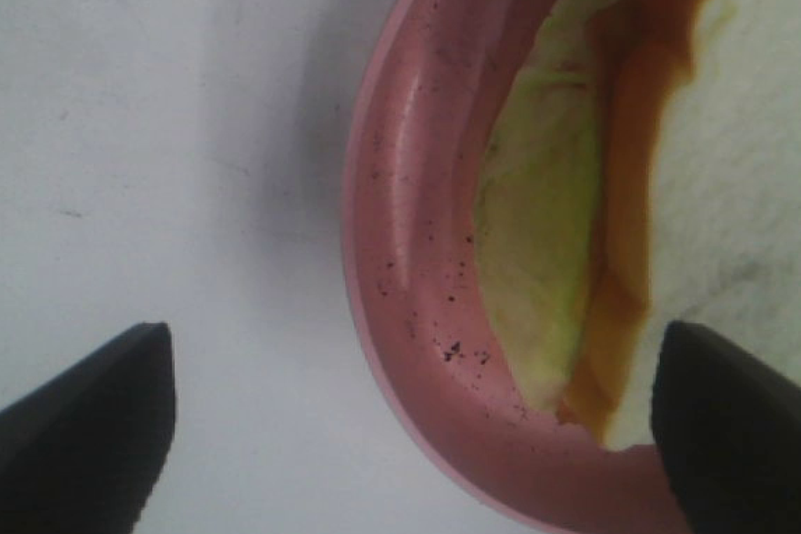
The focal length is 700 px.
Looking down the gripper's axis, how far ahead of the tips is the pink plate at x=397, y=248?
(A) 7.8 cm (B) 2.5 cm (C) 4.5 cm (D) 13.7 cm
(A)
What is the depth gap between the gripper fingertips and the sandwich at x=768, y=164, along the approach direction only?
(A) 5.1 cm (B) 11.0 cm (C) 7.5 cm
(A)
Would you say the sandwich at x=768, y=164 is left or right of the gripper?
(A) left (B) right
(B)
